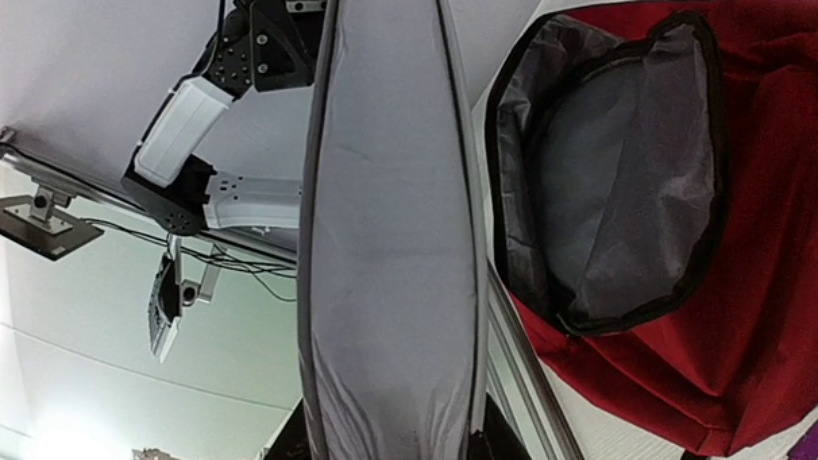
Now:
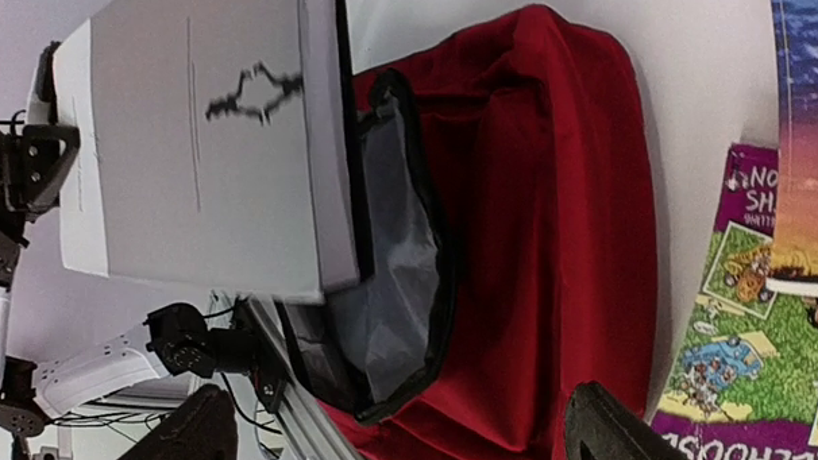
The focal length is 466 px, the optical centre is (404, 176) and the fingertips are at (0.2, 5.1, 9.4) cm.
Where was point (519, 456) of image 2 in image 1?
[711, 400]
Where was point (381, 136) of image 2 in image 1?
[667, 71]
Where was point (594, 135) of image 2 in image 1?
out of view
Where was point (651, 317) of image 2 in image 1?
out of view
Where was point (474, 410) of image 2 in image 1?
[683, 348]
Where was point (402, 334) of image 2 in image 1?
[642, 259]
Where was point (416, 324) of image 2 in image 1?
[666, 255]
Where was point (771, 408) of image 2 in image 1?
out of view
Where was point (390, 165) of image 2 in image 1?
[677, 102]
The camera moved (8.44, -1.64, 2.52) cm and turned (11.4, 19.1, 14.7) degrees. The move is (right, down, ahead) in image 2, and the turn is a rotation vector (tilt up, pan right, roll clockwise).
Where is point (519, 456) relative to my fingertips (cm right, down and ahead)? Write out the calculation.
Same point in image 1: (711, 400)
Lens distortion: too large to triangulate
Estimated depth ≈ 23.5 cm
Right of the camera ≈ 6.7 cm
Down from the camera ≈ 16.6 cm
From the fingertips = (right, down, depth) - fingertips = (6.7, 16.6, 23.5) - (0.2, 5.1, 9.4) = (6.5, 11.5, 14.1) cm
Between the fingers? no
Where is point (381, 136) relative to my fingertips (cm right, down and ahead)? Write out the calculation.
Same point in image 1: (667, 71)
Lens distortion: too large to triangulate
Estimated depth ≈ 33.5 cm
Right of the camera = (x - centre x) × depth / focal length = (381 - 404) × 33.5 / 466 = -1.7 cm
Down from the camera = (y - centre y) × depth / focal length = (136 - 176) × 33.5 / 466 = -2.9 cm
From the fingertips = (right, down, depth) - fingertips = (-1.7, -2.9, 33.5) - (0.2, 5.1, 9.4) = (-1.9, -8.0, 24.1) cm
Between the fingers? no
